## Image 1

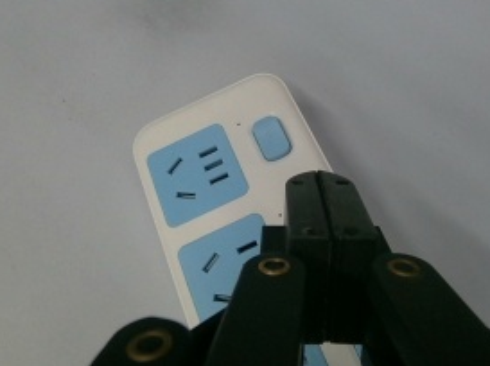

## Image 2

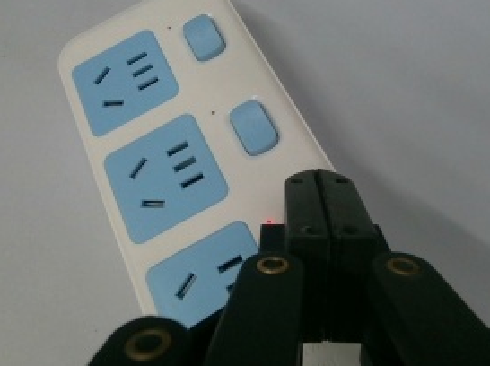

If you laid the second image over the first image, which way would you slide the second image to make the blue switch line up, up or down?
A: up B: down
B
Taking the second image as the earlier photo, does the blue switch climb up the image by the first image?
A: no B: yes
A
